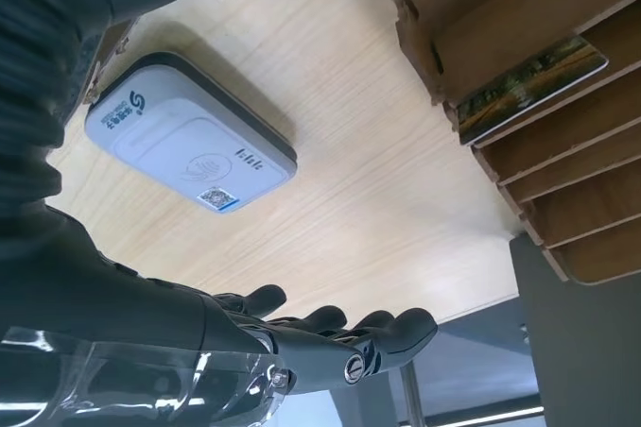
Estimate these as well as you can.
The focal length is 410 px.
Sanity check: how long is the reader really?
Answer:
Probably 12.2 centimetres.
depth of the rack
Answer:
It's about 17.6 centimetres away.
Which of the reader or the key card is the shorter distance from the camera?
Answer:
It's the key card.
